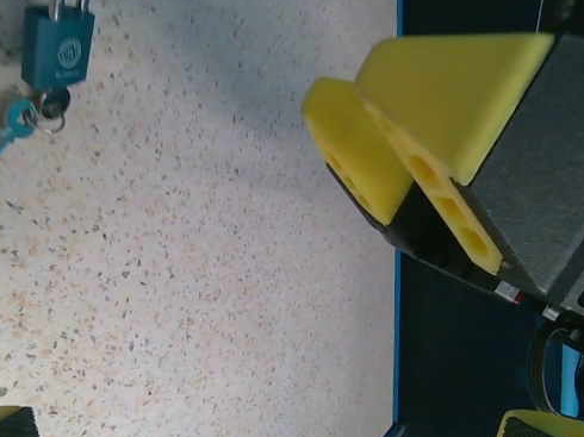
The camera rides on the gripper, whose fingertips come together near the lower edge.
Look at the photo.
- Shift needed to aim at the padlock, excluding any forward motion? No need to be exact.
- 0.07 meters left and 0.07 meters up
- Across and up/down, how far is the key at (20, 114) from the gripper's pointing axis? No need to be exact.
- 0.09 meters left and 0.05 meters up
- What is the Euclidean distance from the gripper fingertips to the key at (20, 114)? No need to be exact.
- 0.14 meters
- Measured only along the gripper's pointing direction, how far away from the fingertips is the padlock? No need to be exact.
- 0.10 meters
